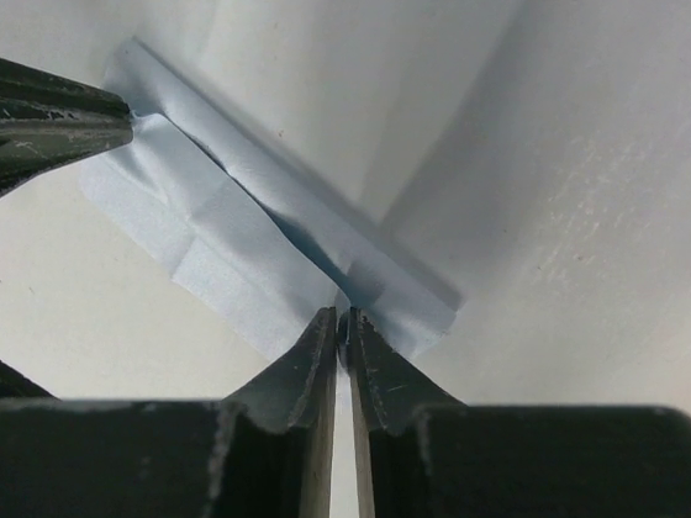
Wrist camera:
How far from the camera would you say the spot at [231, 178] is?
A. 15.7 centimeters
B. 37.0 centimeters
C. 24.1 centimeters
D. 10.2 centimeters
A
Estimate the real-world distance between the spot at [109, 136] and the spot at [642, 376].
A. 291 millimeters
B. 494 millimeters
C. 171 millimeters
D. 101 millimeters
C
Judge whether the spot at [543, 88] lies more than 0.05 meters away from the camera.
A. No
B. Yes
B
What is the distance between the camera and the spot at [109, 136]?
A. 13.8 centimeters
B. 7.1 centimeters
A
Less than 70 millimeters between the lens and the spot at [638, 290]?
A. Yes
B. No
B
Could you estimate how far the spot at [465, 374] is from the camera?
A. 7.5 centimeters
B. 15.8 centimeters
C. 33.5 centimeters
B
